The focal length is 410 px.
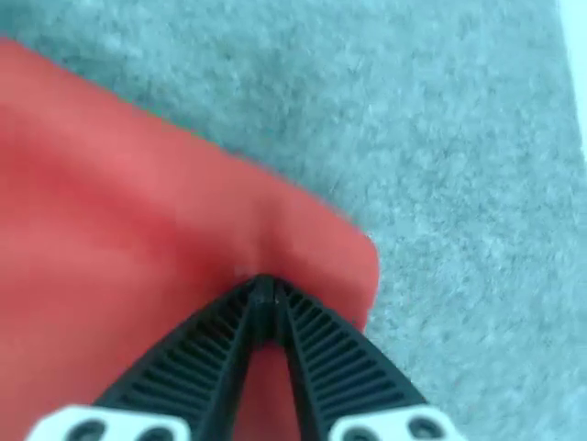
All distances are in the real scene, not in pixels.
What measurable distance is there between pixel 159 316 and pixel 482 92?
0.211 metres

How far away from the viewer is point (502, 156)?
238mm

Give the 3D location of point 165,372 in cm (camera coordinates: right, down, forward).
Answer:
(-2.9, 3.3, 8.9)

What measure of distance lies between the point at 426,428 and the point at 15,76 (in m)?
0.136

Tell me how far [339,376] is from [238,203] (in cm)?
6.9

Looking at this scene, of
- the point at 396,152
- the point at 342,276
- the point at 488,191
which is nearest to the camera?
the point at 342,276

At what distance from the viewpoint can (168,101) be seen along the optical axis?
146mm

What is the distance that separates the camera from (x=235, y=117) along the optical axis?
159 mm

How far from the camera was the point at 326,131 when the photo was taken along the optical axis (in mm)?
180

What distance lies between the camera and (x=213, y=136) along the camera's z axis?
0.153 m

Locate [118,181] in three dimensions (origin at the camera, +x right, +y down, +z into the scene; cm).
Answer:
(-5.5, -1.2, 12.4)

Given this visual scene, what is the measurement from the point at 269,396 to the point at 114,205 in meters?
0.078

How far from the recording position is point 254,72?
0.166 meters

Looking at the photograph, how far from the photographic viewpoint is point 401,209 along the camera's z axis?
0.635 ft

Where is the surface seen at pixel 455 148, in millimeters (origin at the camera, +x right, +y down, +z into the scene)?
(81, -38, 219)

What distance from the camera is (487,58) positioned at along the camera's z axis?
24.5 centimetres

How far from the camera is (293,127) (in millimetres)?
171

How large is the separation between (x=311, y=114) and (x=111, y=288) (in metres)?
0.104

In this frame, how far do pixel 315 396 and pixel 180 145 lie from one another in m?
0.088

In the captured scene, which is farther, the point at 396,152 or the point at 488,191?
the point at 488,191

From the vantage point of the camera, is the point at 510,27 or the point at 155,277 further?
the point at 510,27

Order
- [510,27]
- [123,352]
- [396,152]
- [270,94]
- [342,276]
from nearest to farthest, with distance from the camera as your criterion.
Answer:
[123,352]
[342,276]
[270,94]
[396,152]
[510,27]

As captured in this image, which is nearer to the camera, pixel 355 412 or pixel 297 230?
pixel 355 412
